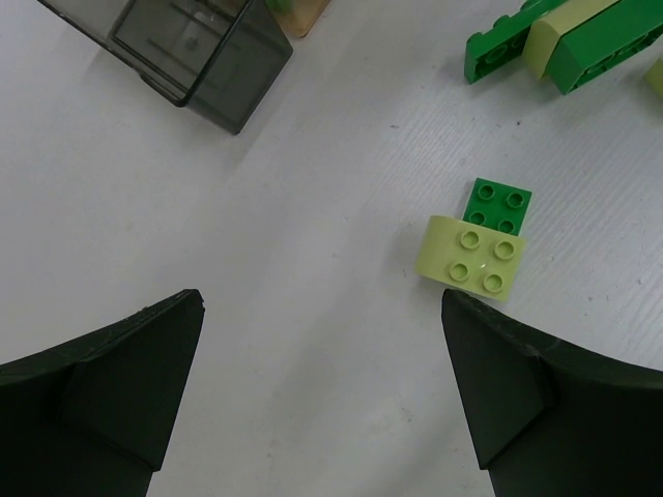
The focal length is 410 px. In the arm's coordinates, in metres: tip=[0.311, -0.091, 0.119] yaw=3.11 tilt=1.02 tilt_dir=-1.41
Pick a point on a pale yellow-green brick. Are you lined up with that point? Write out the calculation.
Pale yellow-green brick: pixel (546, 31)
Where the gripper would land, going straight down: (376, 297)
Error right in the picture ≈ 0.095 m
Error up in the picture ≈ 0.130 m
Picture right, in the arm's axes = (cos(yaw), sin(yaw)) = (cos(3.11), sin(3.11)) = (-1.000, 0.032)
Picture up, in the arm's axes = (-sin(yaw), cos(yaw)) = (-0.032, -1.000)
Move = error right × picture right + error up × picture up = 0.095 × (-1.000, 0.032) + 0.130 × (-0.032, -1.000) = (-0.099, -0.127) m
Target = tip + move = (0.311, -0.091) + (-0.099, -0.127) = (0.212, -0.218) m
Length of the move = √((-0.099)² + (-0.127)²) = 0.161 m
Lined up (within 0.02 m)? 0.161 ≥ 0.02, so no
